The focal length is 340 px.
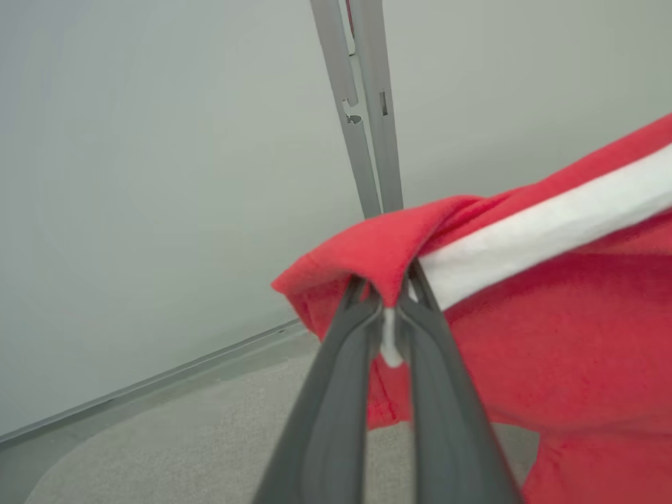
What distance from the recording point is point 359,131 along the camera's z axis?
491mm

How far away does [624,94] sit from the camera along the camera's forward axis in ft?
1.74

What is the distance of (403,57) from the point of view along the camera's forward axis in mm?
428

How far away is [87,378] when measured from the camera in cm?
73.1

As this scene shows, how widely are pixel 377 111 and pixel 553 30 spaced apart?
0.906 feet

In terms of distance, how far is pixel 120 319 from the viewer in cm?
64.4

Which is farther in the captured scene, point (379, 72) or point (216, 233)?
point (216, 233)

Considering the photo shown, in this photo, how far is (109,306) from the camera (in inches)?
24.33

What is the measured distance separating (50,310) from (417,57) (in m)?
0.69

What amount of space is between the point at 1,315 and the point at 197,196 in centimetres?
38.3

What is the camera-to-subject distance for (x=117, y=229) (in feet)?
1.71

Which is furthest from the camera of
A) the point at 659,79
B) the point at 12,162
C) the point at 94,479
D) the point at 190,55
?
the point at 659,79

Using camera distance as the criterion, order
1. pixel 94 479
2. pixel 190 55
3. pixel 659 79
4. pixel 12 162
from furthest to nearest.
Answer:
pixel 659 79 → pixel 12 162 → pixel 190 55 → pixel 94 479

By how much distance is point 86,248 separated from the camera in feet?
1.74

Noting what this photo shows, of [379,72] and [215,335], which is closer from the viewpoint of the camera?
[379,72]

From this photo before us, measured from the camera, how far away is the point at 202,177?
492 millimetres

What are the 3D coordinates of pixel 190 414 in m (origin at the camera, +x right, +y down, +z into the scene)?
(-0.145, 0.163, 0.363)

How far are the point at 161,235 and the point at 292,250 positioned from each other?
203 millimetres

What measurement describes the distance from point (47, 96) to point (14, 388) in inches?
23.99

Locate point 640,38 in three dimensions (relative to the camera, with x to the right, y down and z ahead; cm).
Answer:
(48.3, -34.2, 46.2)

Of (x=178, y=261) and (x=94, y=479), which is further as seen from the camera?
(x=178, y=261)

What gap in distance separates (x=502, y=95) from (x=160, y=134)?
1.588 feet

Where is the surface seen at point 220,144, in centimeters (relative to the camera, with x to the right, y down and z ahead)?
(-15.0, -14.3, 46.5)
